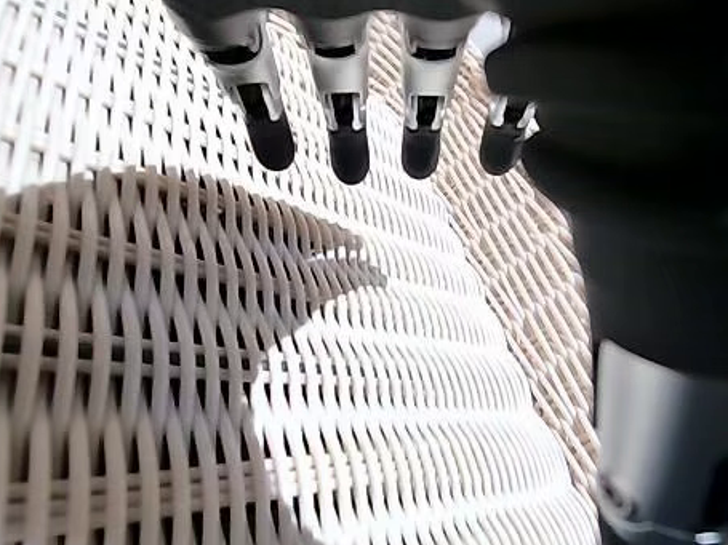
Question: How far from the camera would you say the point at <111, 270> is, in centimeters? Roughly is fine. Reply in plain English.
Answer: The camera is separated from the point at <111, 270> by 12 centimeters.

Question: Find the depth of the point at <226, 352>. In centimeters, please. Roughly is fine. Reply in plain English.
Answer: The distance from the camera to the point at <226, 352> is 13 centimeters.

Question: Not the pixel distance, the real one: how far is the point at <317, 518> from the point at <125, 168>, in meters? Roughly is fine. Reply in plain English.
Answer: Between the point at <317, 518> and the point at <125, 168>, the distance is 0.11 meters.

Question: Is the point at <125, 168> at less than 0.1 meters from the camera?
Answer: No.

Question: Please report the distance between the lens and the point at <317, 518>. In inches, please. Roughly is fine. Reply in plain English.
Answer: The point at <317, 518> is at a depth of 5 inches.

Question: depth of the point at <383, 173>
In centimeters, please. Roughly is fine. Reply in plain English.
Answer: The z-distance from the camera to the point at <383, 173> is 25 centimeters.

